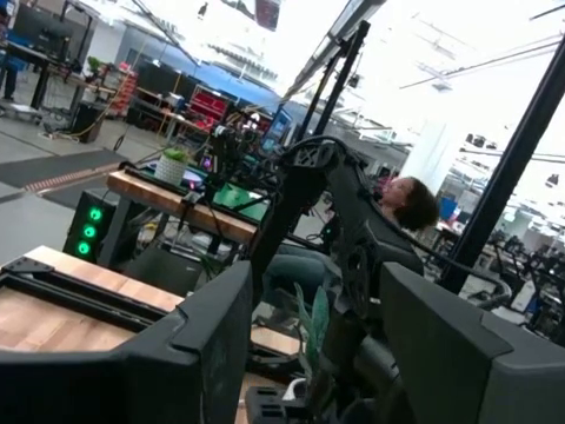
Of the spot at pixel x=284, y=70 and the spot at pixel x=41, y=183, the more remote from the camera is the spot at pixel x=284, y=70.
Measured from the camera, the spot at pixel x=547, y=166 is 14.5 feet away.
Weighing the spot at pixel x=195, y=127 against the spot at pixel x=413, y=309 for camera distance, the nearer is the spot at pixel x=413, y=309.
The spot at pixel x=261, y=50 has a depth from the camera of 17.1 feet.
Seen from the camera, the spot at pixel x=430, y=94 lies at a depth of 16.0 feet.
